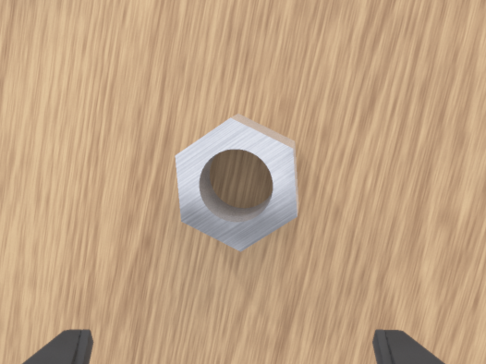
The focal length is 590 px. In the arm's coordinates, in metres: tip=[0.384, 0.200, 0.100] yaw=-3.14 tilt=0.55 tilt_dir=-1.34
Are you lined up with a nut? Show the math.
Nut: pixel (226, 215)
Going straight down, the gripper lands at: (262, 235)
Offset right in the picture ~ -0.011 m
Offset up in the picture ~ 0.010 m
Picture right, in the arm's axes = (cos(yaw), sin(yaw)) = (cos(-3.14), sin(-3.14)) = (-1.000, -0.002)
Picture up, in the arm's axes = (-sin(yaw), cos(yaw)) = (0.002, -1.000)
Move = offset right * picture right + offset up * picture up = -0.011 * (-1.000, -0.002) + 0.010 * (0.002, -1.000) = (0.011, -0.010) m
New position = tip + move = (0.384, 0.200) + (0.011, -0.010) = (0.395, 0.190) m
Length of the move = sqrt(0.011**2 + (-0.010)**2) = 0.015 m
Lined up (within 0.02 m)? 0.015 < 0.02, so yes
